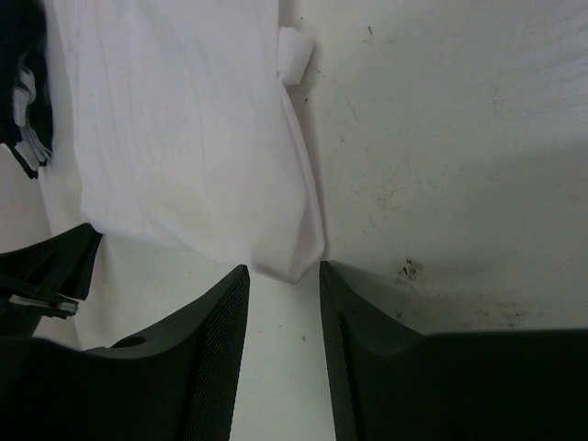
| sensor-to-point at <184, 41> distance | 199 millimetres |
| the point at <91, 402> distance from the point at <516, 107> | 107 millimetres |
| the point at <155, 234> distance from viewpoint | 268 millimetres |
